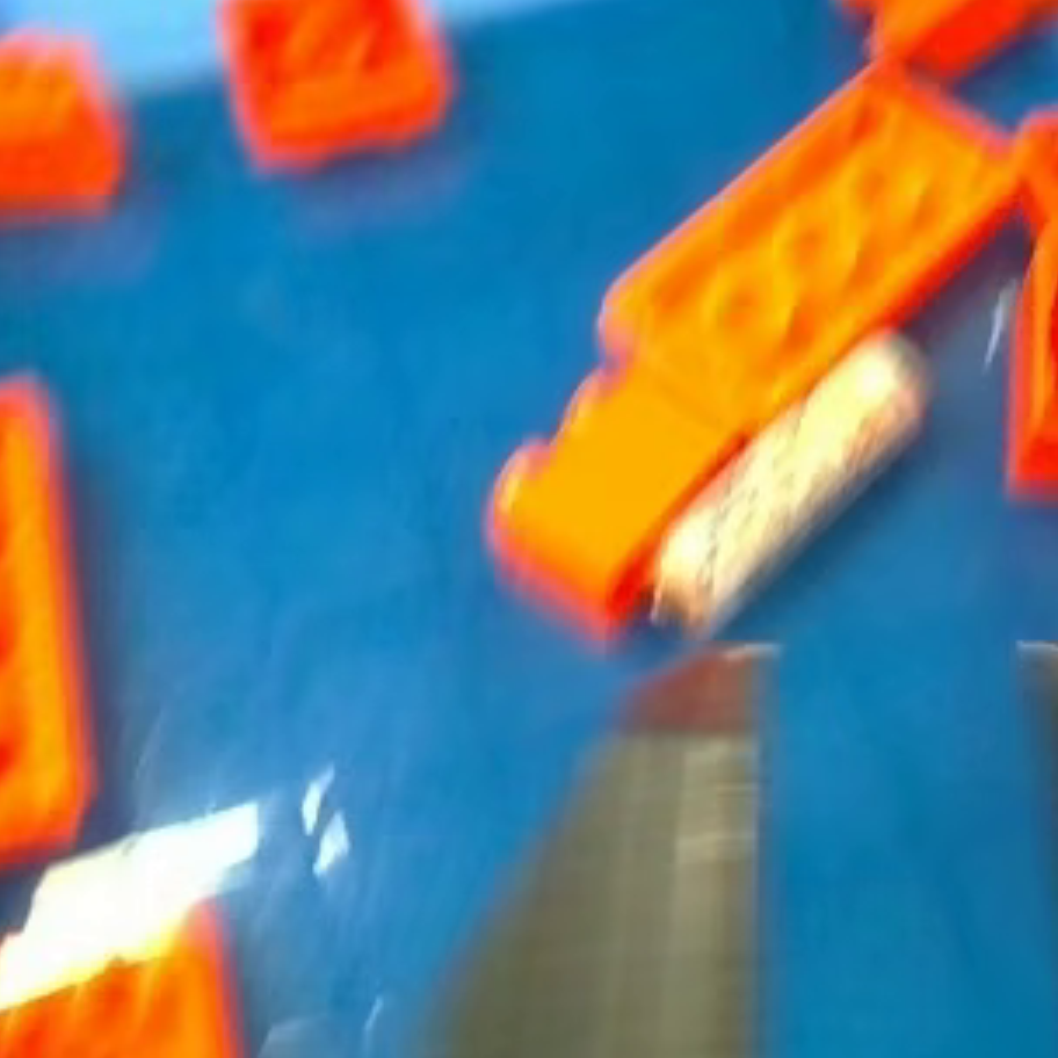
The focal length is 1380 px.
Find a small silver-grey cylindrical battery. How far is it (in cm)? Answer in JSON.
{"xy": [823, 447], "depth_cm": 18.8}
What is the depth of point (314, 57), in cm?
22.5
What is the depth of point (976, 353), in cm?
20.3
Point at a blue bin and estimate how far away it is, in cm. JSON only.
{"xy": [304, 367], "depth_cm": 20.4}
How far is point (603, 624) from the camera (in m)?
0.183
